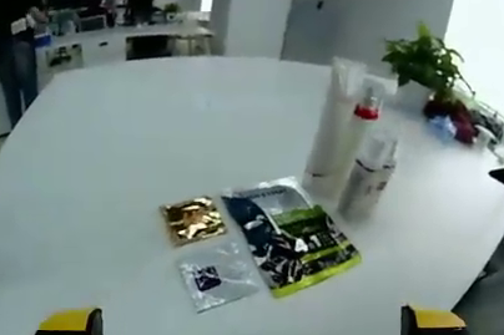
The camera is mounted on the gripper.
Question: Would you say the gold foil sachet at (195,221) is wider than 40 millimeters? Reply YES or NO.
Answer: YES.

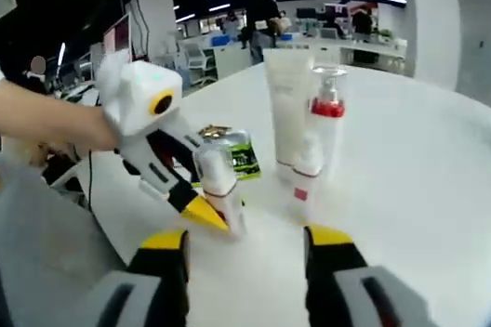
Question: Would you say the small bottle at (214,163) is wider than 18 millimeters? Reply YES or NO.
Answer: YES.

